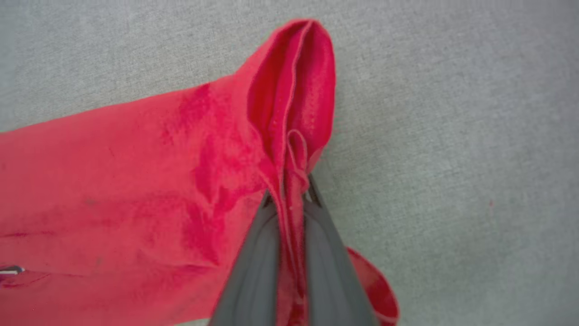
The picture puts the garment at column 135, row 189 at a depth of 5.5 inches.
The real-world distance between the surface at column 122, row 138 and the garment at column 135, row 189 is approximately 1.4 inches.
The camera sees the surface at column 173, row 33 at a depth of 6.0 inches.
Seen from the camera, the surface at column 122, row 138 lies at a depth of 5.6 inches.
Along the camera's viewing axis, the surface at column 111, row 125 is 5.6 inches out.
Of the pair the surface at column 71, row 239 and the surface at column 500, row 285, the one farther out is the surface at column 71, row 239.
